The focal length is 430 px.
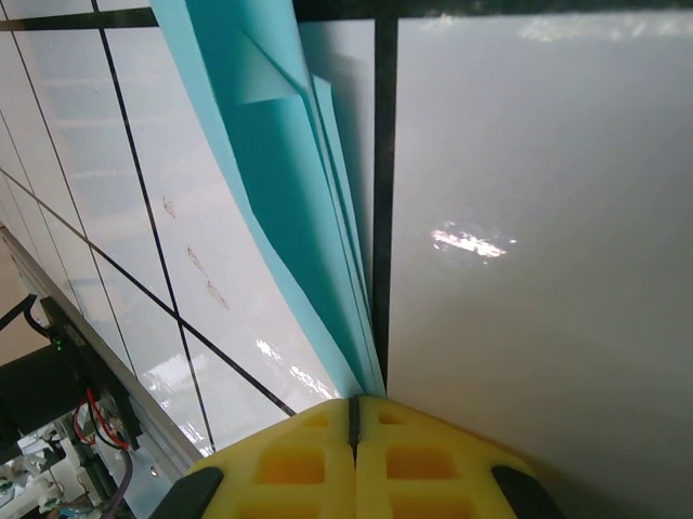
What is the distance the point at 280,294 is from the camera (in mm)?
102

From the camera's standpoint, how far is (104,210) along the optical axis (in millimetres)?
181

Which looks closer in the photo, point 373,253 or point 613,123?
point 613,123

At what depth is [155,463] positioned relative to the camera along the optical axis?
1.096 feet

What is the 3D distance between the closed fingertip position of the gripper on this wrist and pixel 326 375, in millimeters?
14

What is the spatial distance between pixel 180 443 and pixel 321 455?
0.218 m

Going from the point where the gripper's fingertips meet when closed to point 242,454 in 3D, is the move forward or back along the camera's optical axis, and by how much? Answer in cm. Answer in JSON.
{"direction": "back", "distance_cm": 2.5}

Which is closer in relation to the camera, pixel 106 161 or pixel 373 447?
pixel 373 447

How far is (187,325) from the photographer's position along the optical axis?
0.526ft

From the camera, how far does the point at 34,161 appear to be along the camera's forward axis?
9.75 inches

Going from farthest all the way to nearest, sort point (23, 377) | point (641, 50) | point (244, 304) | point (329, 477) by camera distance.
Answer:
point (23, 377) > point (244, 304) > point (329, 477) > point (641, 50)

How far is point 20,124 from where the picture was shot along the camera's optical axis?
235mm

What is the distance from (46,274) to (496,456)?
46.4 centimetres

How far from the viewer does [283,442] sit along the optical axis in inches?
2.81

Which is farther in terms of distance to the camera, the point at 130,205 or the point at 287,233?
the point at 130,205

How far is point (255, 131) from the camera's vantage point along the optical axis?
0.237 ft

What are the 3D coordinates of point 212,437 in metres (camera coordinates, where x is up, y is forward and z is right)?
(-0.081, 0.198, -0.062)

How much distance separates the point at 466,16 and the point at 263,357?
0.100m

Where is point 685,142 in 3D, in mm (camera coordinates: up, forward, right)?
(11, 39, 31)

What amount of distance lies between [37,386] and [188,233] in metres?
0.324

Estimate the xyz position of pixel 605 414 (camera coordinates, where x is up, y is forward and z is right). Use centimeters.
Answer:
(-2.0, 5.5, 3.4)

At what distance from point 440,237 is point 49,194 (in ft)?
0.883

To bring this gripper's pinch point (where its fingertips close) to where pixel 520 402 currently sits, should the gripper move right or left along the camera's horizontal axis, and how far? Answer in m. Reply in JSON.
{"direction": "right", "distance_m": 0.024}

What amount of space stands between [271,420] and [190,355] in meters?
0.054

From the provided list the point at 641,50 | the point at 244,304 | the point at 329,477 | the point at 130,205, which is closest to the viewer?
the point at 641,50

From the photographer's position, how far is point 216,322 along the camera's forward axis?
0.458 feet

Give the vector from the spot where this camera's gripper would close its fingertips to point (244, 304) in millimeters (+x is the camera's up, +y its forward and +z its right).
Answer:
(23, 26, -30)
